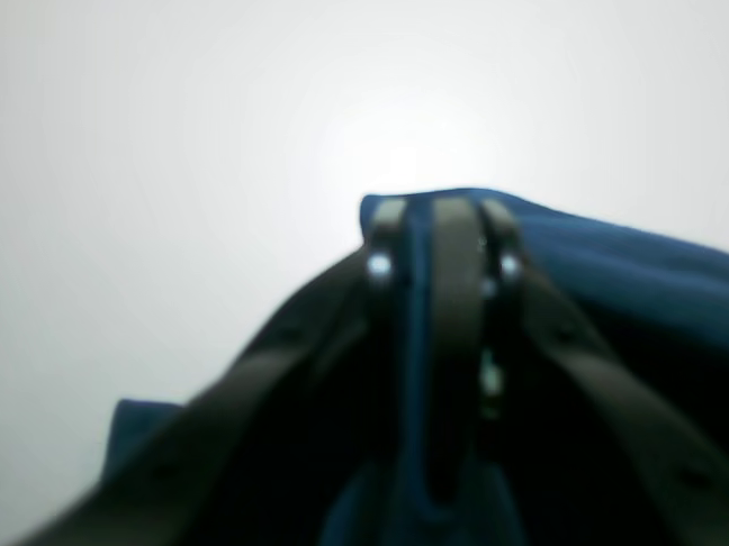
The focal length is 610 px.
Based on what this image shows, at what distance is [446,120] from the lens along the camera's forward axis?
0.221m

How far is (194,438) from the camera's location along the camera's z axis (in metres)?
0.068

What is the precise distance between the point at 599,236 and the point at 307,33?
0.139 metres

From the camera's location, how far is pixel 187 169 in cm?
22.6

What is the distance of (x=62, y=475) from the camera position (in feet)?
0.618

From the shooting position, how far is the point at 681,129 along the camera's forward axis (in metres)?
0.208

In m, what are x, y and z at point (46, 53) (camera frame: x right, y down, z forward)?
(-0.123, -0.086, 0.254)

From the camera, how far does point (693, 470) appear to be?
2.33 inches

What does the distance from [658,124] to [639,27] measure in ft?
0.149

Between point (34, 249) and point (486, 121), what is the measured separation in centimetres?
16.2

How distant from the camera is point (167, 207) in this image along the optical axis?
0.220 metres

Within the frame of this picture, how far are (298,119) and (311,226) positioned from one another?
0.045 m

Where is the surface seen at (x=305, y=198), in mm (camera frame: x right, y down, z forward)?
(-20, -26, 215)

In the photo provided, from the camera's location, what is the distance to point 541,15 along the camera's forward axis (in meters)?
0.235

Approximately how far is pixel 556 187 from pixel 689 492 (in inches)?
6.34

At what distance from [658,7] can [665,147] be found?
66mm

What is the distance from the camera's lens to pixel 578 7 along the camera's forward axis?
0.235m

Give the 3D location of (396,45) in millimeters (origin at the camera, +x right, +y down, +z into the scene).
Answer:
(13, -88, 237)
